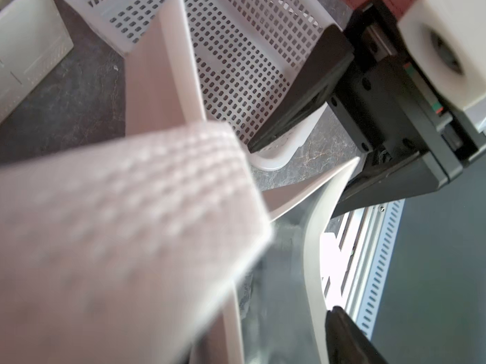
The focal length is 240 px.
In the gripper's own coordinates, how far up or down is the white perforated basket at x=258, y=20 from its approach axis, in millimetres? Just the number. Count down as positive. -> -141
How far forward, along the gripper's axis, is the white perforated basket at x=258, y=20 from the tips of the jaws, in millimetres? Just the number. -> 409
